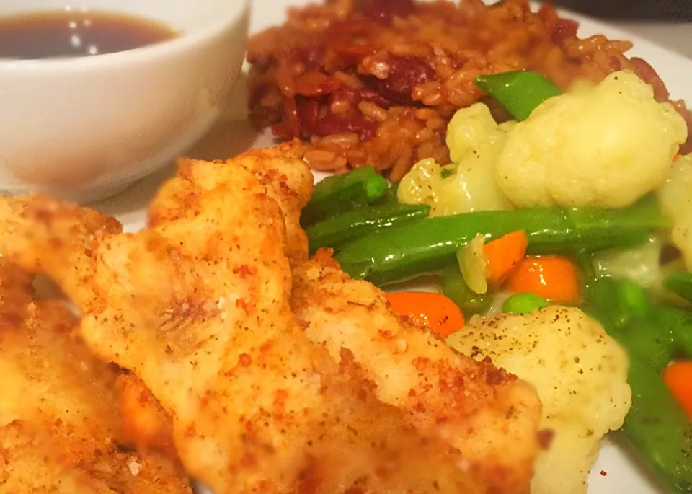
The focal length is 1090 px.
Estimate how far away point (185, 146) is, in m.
0.21
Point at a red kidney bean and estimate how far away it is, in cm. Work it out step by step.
Position in the image: (402, 79)
Opposite edges: (377, 93), (429, 65)
Apparent span = √((429 − 377)² + (93 − 65)²) = 59 px
Real span ≈ 1.3 cm
Depth = focal length × real span / apparent span = 1090 × 1.3 / 59 = 24.0 cm
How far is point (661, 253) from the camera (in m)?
0.21
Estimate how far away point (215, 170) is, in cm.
18.1
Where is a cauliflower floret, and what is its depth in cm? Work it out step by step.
Position in the image: (592, 147)
Opposite edges: (497, 179), (681, 117)
Apparent span = √((681 − 497)² + (179 − 117)²) = 194 px
Real span ≈ 3.7 cm
Depth = focal length × real span / apparent span = 1090 × 3.7 / 194 = 20.8 cm
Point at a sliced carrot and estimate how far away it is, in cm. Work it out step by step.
Position in the image: (427, 311)
Opposite edges: (386, 296), (463, 324)
Apparent span = √((463 − 386)² + (324 − 296)²) = 82 px
Real span ≈ 1.5 cm
Depth = focal length × real span / apparent span = 1090 × 1.5 / 82 = 19.9 cm
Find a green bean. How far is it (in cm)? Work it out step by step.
Position in the image: (463, 228)
Opposite edges: (336, 257), (662, 216)
Apparent span = √((662 − 336)² + (257 − 216)²) = 329 px
Real span ≈ 6.2 cm
Depth = focal length × real span / apparent span = 1090 × 6.2 / 329 = 20.5 cm
